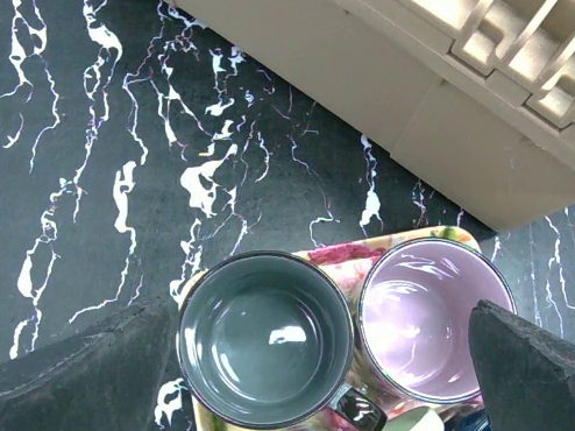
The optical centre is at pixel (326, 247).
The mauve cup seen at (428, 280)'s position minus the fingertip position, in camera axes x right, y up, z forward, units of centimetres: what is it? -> 6.6, -0.3, 16.5
